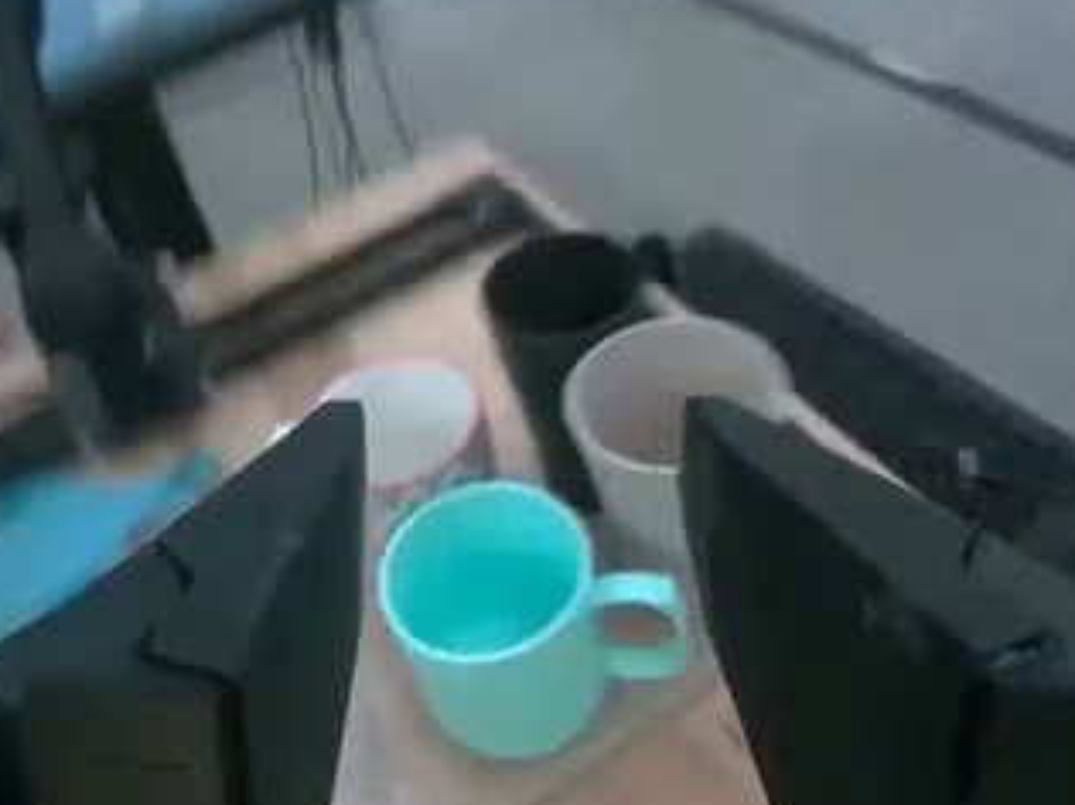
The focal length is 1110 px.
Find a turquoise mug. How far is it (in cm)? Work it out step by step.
Location: (499, 602)
Edge pixels: (450, 491), (596, 713)
Size in pixels = √((596 − 450)² + (713 − 491)²) = 266 px
Real size ≈ 10.7 cm
Depth = focal length × real size ÷ size in pixels = 1110 × 10.7 ÷ 266 = 44.7 cm
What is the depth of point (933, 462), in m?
1.02
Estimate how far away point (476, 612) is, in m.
0.47
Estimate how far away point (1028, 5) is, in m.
2.58
